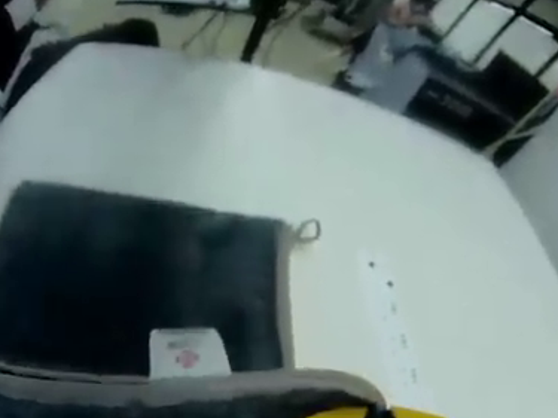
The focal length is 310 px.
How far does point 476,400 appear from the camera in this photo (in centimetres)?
26.0

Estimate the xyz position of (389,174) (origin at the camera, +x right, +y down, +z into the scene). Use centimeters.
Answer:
(18.4, -6.1, 51.3)

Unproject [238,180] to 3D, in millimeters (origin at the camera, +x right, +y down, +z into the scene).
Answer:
(-50, -35, 383)

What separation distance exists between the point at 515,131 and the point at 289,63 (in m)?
2.061

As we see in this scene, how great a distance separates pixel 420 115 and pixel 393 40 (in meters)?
0.669

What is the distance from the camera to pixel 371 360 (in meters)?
0.270

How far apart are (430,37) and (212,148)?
2552 millimetres

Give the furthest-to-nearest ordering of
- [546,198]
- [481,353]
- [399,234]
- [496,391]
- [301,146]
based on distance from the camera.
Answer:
[546,198] → [301,146] → [399,234] → [481,353] → [496,391]

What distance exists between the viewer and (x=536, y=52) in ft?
8.196

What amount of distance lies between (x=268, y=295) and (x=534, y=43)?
4261mm

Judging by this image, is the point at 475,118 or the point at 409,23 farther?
the point at 409,23

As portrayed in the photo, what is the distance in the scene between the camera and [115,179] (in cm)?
32.6

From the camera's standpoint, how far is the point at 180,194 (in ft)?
1.117

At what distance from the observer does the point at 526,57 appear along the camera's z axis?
2645 millimetres

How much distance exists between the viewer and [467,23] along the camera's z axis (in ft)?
11.837

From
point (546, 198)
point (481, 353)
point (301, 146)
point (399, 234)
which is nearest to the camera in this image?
point (481, 353)

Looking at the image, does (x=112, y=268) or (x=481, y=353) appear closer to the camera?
(x=112, y=268)

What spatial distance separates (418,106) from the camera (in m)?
1.994

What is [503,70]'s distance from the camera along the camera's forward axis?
273.4cm

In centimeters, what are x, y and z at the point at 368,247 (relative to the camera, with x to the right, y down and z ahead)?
(11.0, 4.7, 37.6)

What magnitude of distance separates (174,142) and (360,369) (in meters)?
0.347

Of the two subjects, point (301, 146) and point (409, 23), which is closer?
point (301, 146)

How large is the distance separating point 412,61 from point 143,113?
206.8 cm
